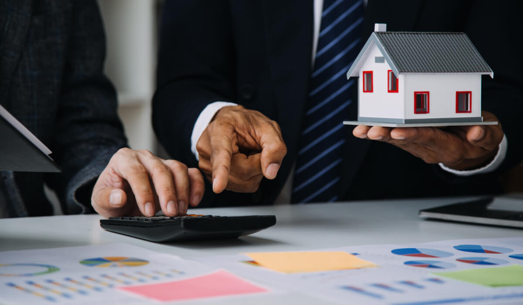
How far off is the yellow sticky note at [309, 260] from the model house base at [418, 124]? 219 millimetres
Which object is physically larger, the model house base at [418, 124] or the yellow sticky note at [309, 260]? the model house base
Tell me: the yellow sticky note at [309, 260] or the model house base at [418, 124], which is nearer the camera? the yellow sticky note
